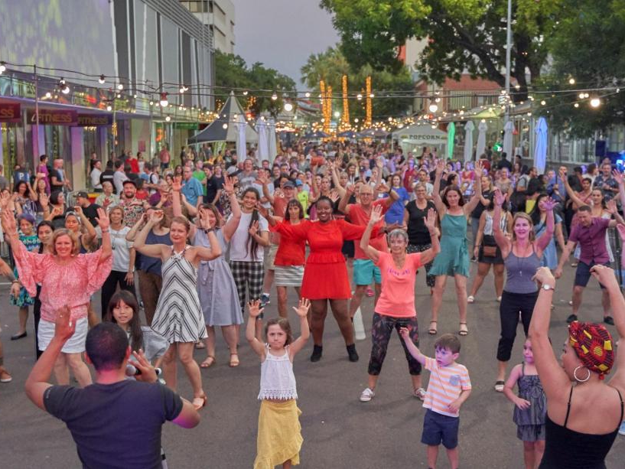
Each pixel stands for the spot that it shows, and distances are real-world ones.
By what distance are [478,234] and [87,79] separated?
2277cm

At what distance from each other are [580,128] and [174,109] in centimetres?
1859

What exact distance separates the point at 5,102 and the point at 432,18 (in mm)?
22281

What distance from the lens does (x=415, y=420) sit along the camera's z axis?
22.3 feet

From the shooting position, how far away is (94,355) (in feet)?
11.3

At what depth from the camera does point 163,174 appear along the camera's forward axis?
75.6ft

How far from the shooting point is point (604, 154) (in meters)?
32.1

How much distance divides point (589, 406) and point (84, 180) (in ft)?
106

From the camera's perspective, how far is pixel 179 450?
6137mm

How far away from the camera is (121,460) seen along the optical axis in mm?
3440

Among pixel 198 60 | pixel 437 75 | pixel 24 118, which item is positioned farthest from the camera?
pixel 198 60

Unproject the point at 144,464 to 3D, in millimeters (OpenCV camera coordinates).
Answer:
(-732, 1005, 3482)

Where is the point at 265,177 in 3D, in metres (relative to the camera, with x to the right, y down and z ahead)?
(-0.67, -0.82, 11.43)

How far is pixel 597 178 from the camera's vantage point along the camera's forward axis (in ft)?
63.1

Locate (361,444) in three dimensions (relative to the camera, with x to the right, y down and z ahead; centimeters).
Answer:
(38, 164, 626)

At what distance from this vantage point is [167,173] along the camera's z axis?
2060 cm

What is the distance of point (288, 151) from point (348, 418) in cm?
3850

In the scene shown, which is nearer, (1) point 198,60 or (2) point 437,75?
(2) point 437,75

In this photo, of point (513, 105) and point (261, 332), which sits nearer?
point (261, 332)

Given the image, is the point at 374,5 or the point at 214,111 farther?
the point at 214,111

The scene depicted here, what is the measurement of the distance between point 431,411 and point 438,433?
0.16m

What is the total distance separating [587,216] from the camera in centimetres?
977

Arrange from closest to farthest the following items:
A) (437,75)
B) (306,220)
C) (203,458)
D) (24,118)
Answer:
(203,458) → (306,220) → (24,118) → (437,75)
